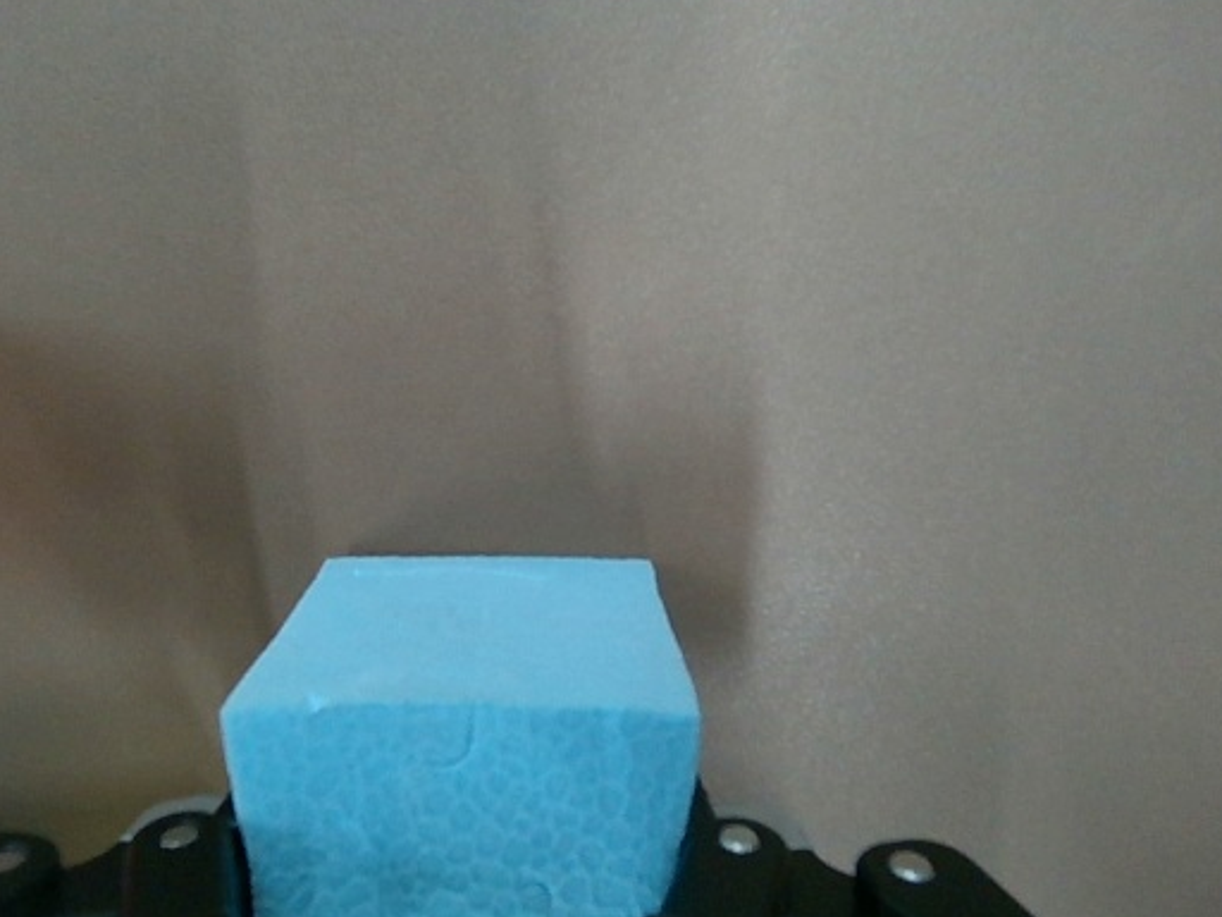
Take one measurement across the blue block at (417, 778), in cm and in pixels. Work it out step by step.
Actual size ≈ 5.6 cm
Endpoints: (232, 778), (693, 778)
Size in the image = 693 - 232 = 461 px
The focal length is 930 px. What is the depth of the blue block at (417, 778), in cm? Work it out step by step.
Depth = focal length × actual size / size in the image = 930 × 5.6 / 461 = 11.3 cm
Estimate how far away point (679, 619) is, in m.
0.170
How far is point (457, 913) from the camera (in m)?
0.116
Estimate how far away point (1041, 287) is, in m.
0.156
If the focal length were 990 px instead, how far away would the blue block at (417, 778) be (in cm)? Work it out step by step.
Depth = focal length × actual size / size in the image = 990 × 5.6 / 461 = 12.0 cm
